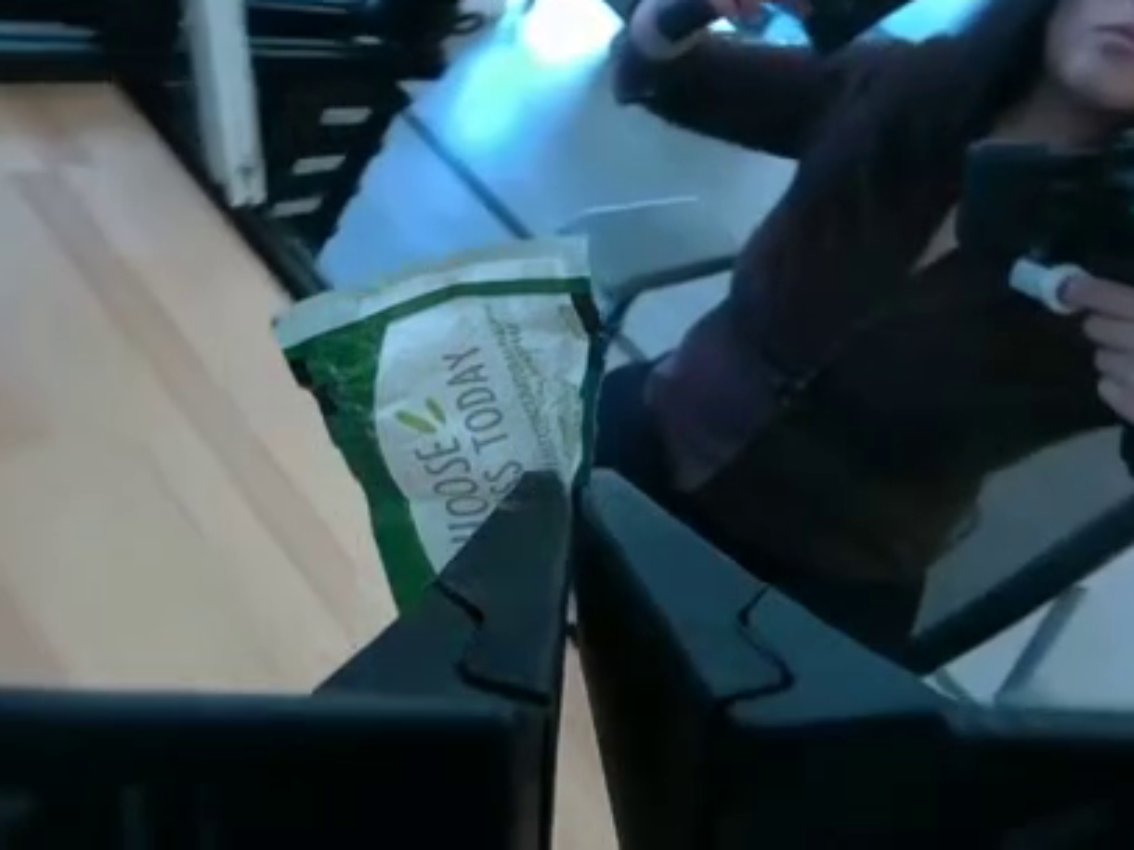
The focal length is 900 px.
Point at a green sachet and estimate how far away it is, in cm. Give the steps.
Location: (441, 360)
Opposite edges: (347, 457), (600, 342)
Size in pixels = sqrt((600 - 347)^2 + (457 - 342)^2) = 278 px
Physical size ≈ 3.2 cm
Depth = focal length * physical size / size in pixels = 900 * 3.2 / 278 = 10.4 cm
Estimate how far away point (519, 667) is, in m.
0.06
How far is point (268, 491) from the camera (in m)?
0.38
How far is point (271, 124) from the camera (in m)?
0.62
